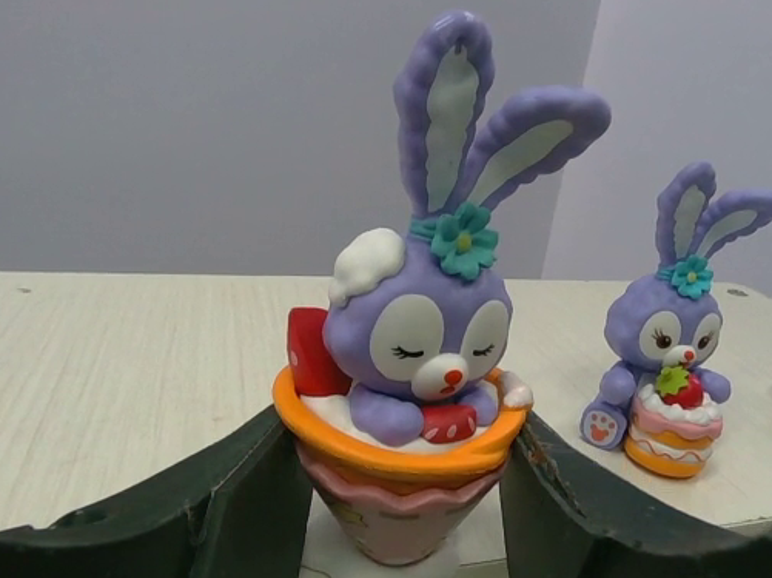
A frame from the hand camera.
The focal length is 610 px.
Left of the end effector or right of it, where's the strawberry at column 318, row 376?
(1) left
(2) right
(1) left
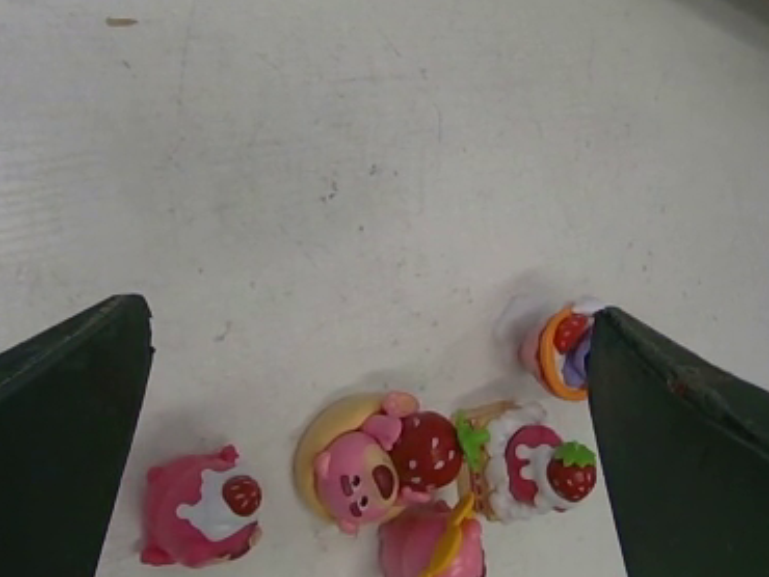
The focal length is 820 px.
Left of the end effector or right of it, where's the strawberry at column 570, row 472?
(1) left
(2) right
(2) right
